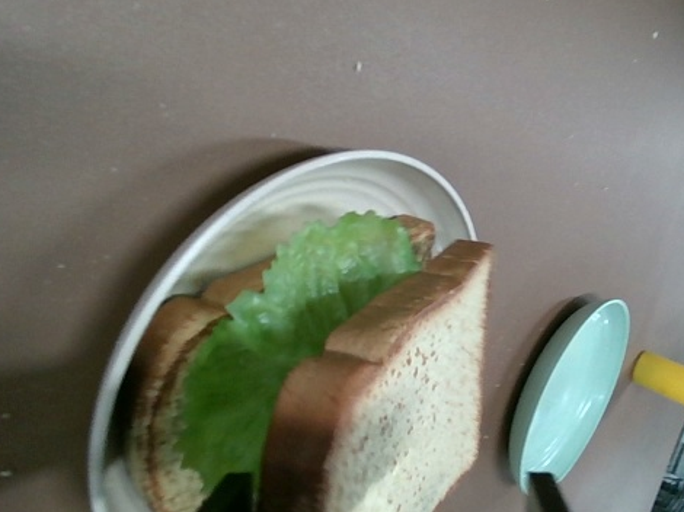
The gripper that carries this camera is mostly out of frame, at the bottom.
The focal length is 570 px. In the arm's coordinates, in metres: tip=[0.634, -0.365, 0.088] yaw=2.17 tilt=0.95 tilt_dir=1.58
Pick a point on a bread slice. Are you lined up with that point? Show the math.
Bread slice: at (374, 429)
Spot straight below the gripper: (391, 493)
Error right in the image ≈ -0.011 m
Error up in the image ≈ 0.039 m
Image right, in the arm's axes = (cos(yaw), sin(yaw)) = (cos(2.17), sin(2.17)) = (-0.564, 0.826)
Image up, in the arm's axes = (-sin(yaw), cos(yaw)) = (-0.826, -0.564)
Move = error right × image right + error up × image up = -0.011 × (-0.564, 0.826) + 0.039 × (-0.826, -0.564) = (-0.026, -0.031) m
Target = tip + move = (0.634, -0.365) + (-0.026, -0.031) = (0.608, -0.396) m
Length of the move = √((-0.026)² + (-0.031)²) = 0.040 m
Lined up (within 0.02 m)? 0.040 ≥ 0.02, so no
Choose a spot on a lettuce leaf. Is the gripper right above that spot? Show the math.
Lettuce leaf: at (326, 272)
Spot straight below the gripper: (391, 493)
Error right in the image ≈ 0.031 m (measured in the arm's xy plane; from this camera angle, the point appears left of the landing spot)
Error up in the image ≈ 0.038 m
Image right, in the arm's axes = (cos(yaw), sin(yaw)) = (cos(2.17), sin(2.17)) = (-0.564, 0.826)
Image up, in the arm's axes = (-sin(yaw), cos(yaw)) = (-0.826, -0.564)
Move = error right × image right + error up × image up = 0.031 × (-0.564, 0.826) + 0.038 × (-0.826, -0.564) = (-0.049, 0.004) m
Target = tip + move = (0.634, -0.365) + (-0.049, 0.004) = (0.585, -0.361) m
Length of the move = √((-0.049)² + 0.004²) = 0.049 m
Lined up (within 0.02 m)? 0.049 ≥ 0.02, so no
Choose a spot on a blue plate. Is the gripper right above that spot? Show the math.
Blue plate: at (575, 371)
Spot straight below the gripper: (391, 493)
Error right in the image ≈ 0.340 m
Error up in the image ≈ -0.234 m (measured in the arm's xy plane; from this camera angle, the point appears above the landing spot)
Image right, in the arm's axes = (cos(yaw), sin(yaw)) = (cos(2.17), sin(2.17)) = (-0.564, 0.826)
Image up, in the arm's axes = (-sin(yaw), cos(yaw)) = (-0.826, -0.564)
Move = error right × image right + error up × image up = 0.340 × (-0.564, 0.826) + (-0.234) × (-0.826, -0.564) = (0.002, 0.413) m
Target = tip + move = (0.634, -0.365) + (0.002, 0.413) = (0.636, 0.048) m
Length of the move = √(0.002² + 0.413²) = 0.413 m
Lined up (within 0.02 m)? 0.413 ≥ 0.02, so no
